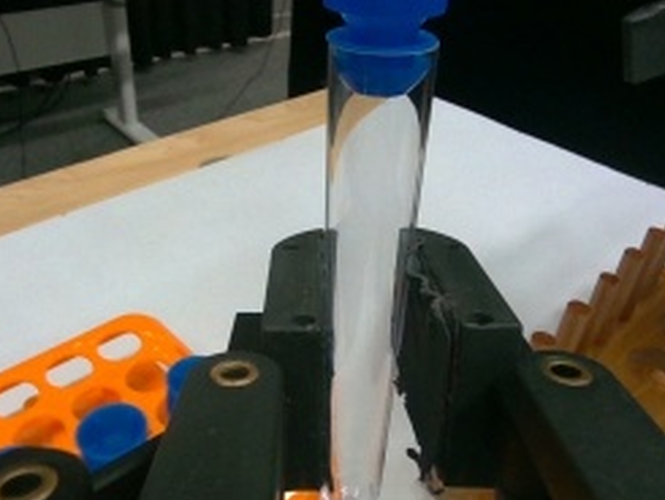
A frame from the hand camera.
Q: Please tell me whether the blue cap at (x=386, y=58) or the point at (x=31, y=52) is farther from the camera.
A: the point at (x=31, y=52)
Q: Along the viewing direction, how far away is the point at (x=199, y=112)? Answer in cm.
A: 204.0 cm
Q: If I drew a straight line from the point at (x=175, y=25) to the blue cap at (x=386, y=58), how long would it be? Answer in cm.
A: 250.4 cm
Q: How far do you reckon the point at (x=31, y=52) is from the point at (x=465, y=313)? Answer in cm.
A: 181.1 cm
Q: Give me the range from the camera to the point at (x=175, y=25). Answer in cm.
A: 232.6 cm
